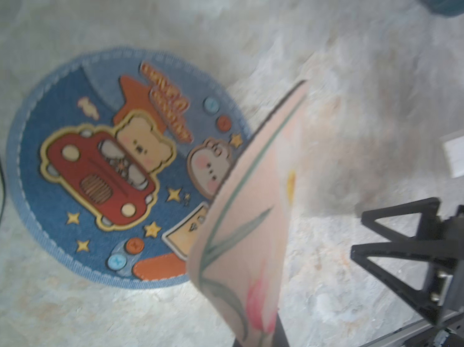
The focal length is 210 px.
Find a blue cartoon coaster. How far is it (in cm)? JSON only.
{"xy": [130, 135], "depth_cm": 15.5}
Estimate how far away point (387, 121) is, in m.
0.263
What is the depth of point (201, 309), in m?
0.199
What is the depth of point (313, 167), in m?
0.227
